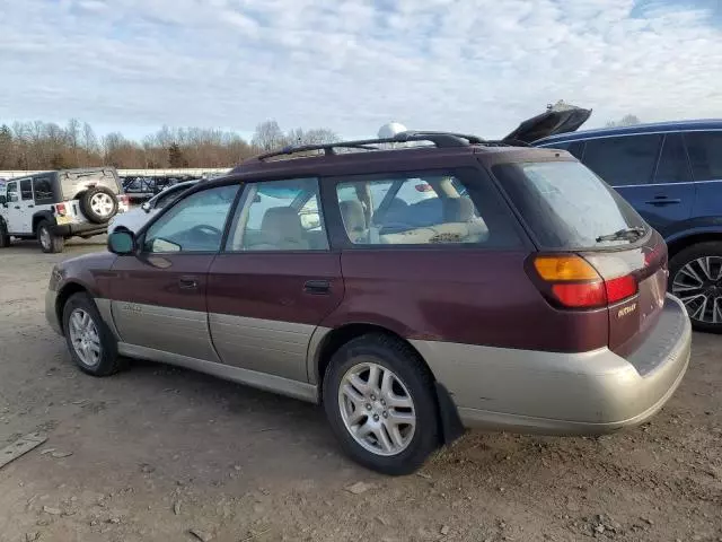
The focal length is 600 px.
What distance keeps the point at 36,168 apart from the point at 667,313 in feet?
253

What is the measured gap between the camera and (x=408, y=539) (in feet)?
8.50

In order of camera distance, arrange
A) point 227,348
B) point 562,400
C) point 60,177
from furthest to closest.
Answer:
1. point 60,177
2. point 227,348
3. point 562,400

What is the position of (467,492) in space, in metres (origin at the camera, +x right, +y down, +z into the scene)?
(0.52, 1.08, 2.91)

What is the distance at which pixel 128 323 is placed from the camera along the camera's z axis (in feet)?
14.7

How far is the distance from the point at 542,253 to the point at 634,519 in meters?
1.24

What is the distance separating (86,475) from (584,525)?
256cm

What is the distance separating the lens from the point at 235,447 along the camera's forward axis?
3531mm

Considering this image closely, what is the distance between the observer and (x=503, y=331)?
2629mm

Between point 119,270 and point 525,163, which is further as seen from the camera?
point 119,270

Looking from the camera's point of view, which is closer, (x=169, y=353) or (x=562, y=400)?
(x=562, y=400)

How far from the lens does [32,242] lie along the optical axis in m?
18.4

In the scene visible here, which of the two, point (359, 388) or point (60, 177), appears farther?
point (60, 177)

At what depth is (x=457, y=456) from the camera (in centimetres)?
326

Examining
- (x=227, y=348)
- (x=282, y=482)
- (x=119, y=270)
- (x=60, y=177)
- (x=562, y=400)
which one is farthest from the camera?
(x=60, y=177)

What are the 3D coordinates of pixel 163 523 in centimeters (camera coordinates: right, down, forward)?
(-93, 118, 280)

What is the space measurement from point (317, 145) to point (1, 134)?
82741 mm

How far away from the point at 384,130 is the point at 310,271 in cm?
441

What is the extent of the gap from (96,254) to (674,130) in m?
5.09

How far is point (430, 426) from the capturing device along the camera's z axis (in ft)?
9.52

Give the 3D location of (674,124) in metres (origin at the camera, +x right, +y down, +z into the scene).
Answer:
(2.81, -1.31, 5.37)

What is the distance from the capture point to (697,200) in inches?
201

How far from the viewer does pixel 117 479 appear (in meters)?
3.21
